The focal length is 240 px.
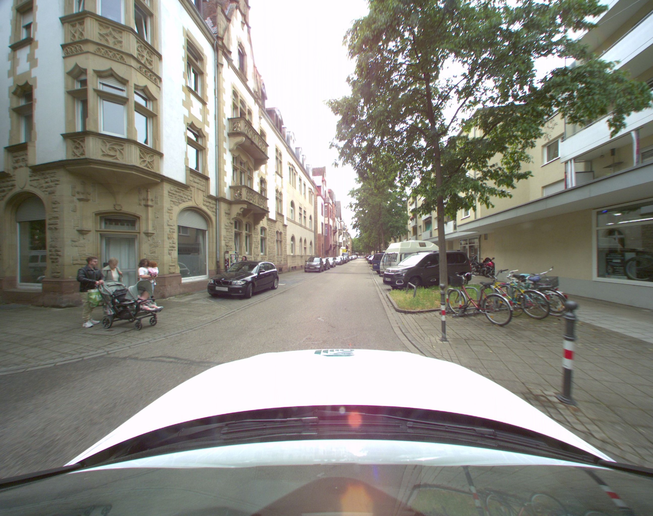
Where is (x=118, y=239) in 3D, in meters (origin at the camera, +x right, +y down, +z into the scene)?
(-7.84, -0.60, 9.00)

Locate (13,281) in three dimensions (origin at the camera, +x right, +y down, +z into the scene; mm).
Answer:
(-11537, 898, 8890)

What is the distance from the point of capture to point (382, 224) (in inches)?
1262

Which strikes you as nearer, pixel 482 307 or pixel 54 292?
pixel 482 307

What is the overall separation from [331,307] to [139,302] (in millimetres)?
4997

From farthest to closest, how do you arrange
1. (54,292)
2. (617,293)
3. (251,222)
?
(251,222), (54,292), (617,293)

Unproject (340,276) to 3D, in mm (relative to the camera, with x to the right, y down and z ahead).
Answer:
(839, 1657, 20984)

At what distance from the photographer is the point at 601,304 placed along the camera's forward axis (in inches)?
283

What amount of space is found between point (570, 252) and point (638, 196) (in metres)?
2.84

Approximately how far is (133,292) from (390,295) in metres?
7.85

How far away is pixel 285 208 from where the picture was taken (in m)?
23.8

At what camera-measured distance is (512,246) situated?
40.9 ft

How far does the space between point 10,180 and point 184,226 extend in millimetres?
5470

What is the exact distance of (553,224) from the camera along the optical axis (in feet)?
31.9

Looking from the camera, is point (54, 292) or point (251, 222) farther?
point (251, 222)

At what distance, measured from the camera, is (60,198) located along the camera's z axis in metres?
7.89

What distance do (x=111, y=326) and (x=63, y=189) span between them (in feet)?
17.8

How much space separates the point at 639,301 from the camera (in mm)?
6689

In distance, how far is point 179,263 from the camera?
10.3 metres

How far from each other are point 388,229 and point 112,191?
1134 inches

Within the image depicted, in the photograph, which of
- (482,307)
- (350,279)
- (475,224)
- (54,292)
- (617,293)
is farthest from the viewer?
(350,279)

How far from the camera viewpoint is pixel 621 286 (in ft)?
23.5

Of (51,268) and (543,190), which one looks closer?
(51,268)
